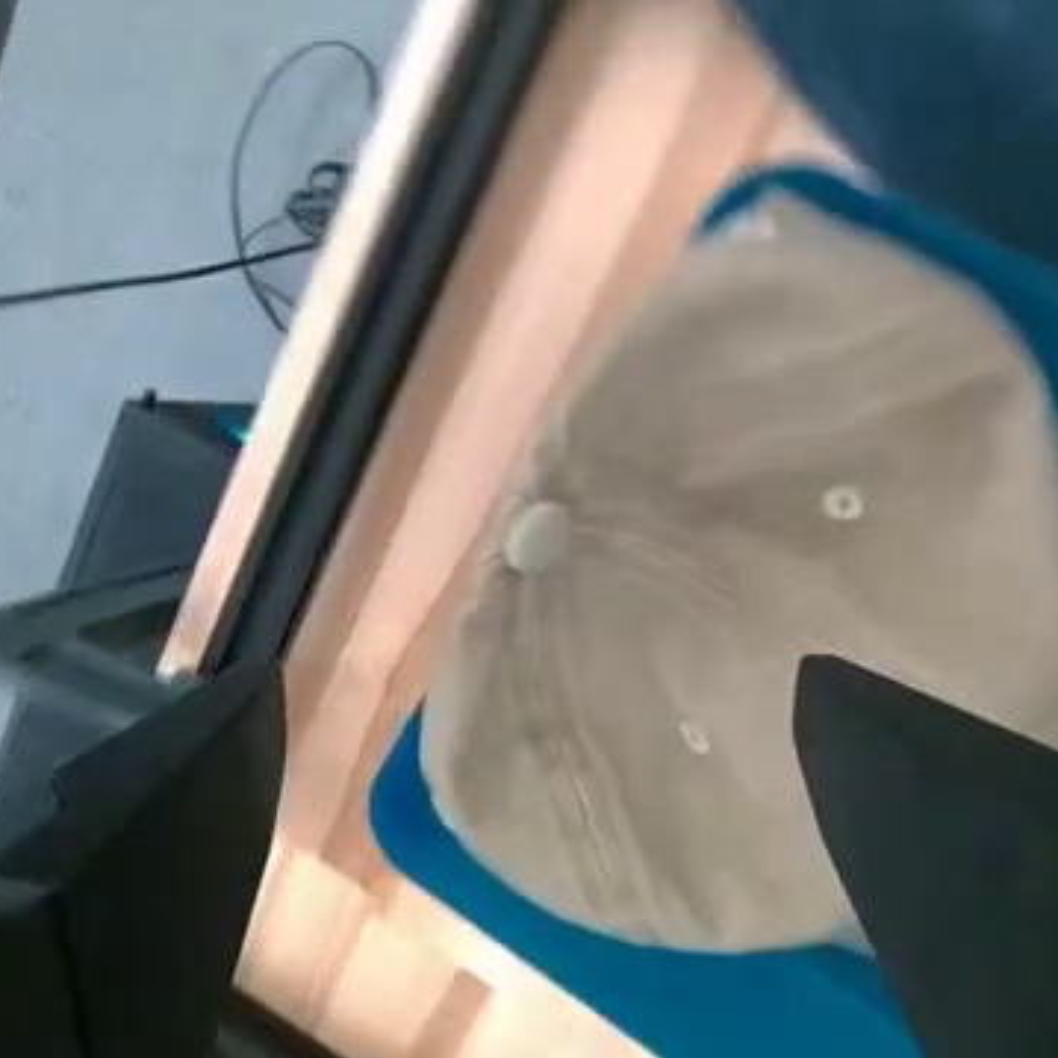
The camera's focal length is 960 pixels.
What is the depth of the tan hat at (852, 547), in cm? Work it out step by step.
True size ≈ 15.6 cm
Edge pixels: (553, 909), (1019, 346)
Apparent size = √((1019 − 553)² + (909 − 346)²) = 731 px
Depth = focal length × true size / apparent size = 960 × 15.6 / 731 = 20.5 cm
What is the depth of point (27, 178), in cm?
128.7
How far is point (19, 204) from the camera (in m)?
1.296
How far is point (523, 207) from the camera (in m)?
0.274
